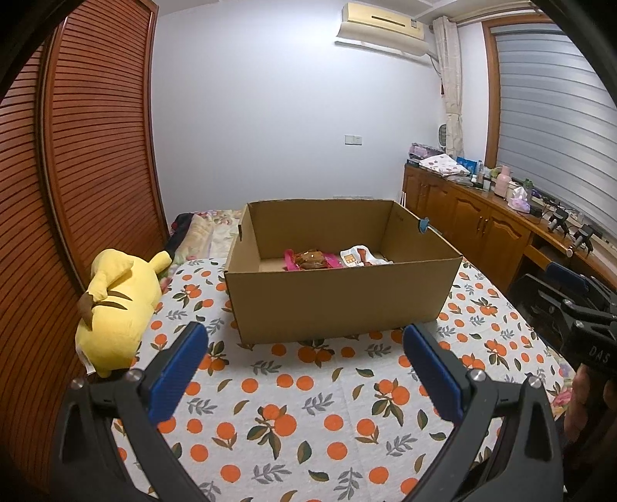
Tell me the distance from the camera to the spot at pixel [460, 212]. Answer in m. No need to be exact.
The camera is 1.51 meters from the spot at pixel [460, 212].

Tell me the distance from the camera to the spot at pixel [265, 358]. Answer in m. No need to be exact.
The camera is 0.29 meters from the spot at pixel [265, 358].

Tell me the distance from the camera to the spot at pixel [302, 380]. Answer in m. No need to be exact.
The camera is 0.26 meters from the spot at pixel [302, 380].

Tell me the distance from the camera to the spot at pixel [290, 437]. Answer in m. No need to be exact.
The camera is 0.19 meters from the spot at pixel [290, 437].

Tell me the distance from the camera to the spot at pixel [400, 446]. Answer in m. No need to be exact.
The camera is 0.18 meters from the spot at pixel [400, 446].

Tell me the distance from the camera to the spot at pixel [317, 134]. Answer in m. No need to be exact.
The camera is 1.96 meters from the spot at pixel [317, 134].

